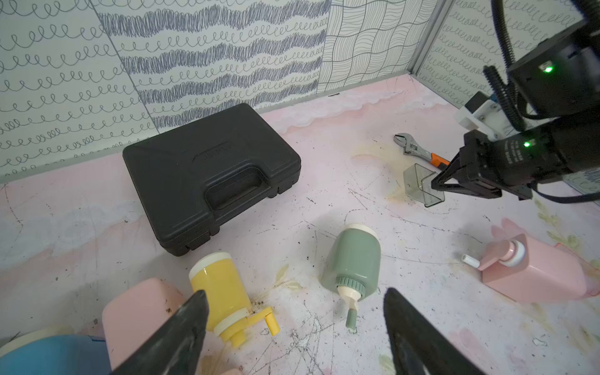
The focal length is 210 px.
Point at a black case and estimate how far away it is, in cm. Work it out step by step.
Location: (205, 169)
Edge pixels: (143, 205), (288, 145)
Apparent size = √((288 - 143)² + (205 - 145)²) = 157 px
Physical size ≈ 22.5 cm
Depth = focal length × physical size / apparent size = 210 × 22.5 / 157 = 30.1 cm
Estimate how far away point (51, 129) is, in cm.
36.7
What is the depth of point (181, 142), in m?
0.347
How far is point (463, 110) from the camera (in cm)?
32.6
